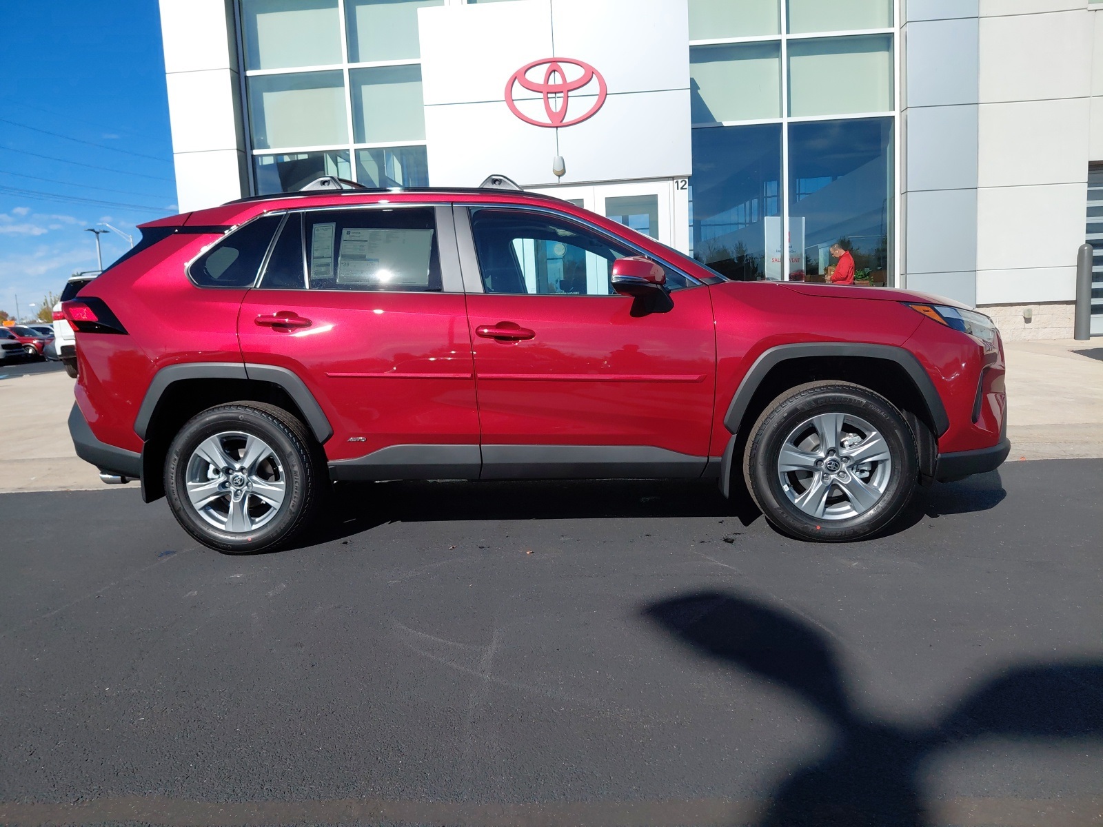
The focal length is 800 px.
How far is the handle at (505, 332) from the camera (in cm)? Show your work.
Edges: (475, 331), (533, 331)
Physical size: about 25.7 cm
Size in the image = 533 - 475 = 58 px
Depth = focal length * physical size / size in the image = 800 * 25.7 / 58 = 354.5 cm
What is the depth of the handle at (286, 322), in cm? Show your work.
Edges: (254, 321), (311, 321)
Physical size: about 25.7 cm
Size in the image = 311 - 254 = 57 px
Depth = focal length * physical size / size in the image = 800 * 25.7 / 57 = 360.7 cm
